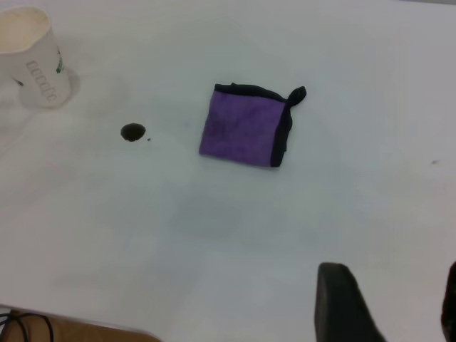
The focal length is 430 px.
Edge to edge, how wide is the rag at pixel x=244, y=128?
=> 11.5 centimetres
